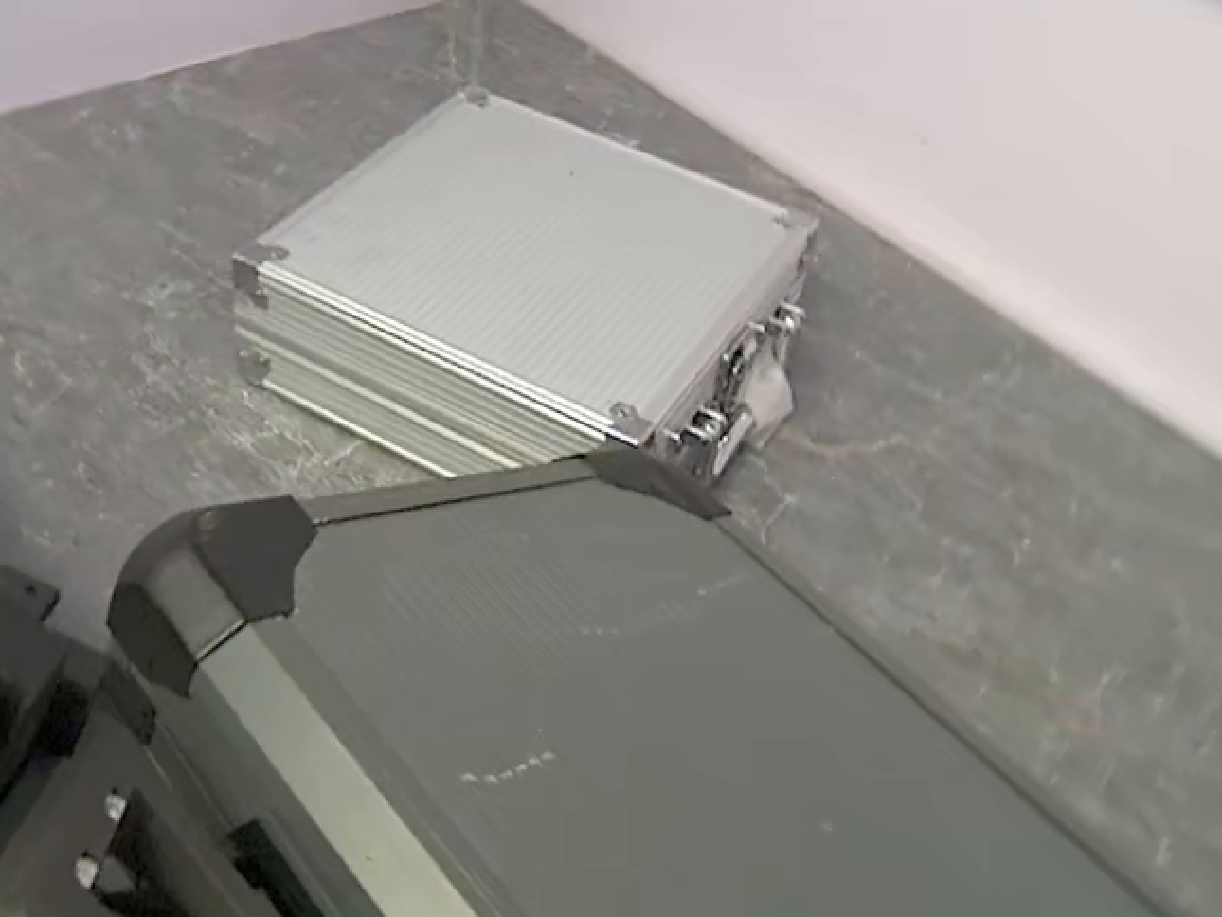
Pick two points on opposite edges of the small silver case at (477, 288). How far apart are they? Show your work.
Physical size ≈ 24.7 cm
Endpoints: (287, 216), (786, 405)
Size in pixels = √((786 − 287)² + (405 − 216)²) = 534 px
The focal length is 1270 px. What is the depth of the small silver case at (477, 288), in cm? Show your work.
Depth = focal length × physical size ÷ size in pixels = 1270 × 24.7 ÷ 534 = 58.7 cm
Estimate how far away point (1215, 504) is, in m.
0.610
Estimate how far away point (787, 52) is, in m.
0.771
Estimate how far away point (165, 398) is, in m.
0.590
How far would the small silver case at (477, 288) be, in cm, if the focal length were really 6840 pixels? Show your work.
Depth = focal length × physical size ÷ size in pixels = 6840 × 24.7 ÷ 534 = 316.4 cm
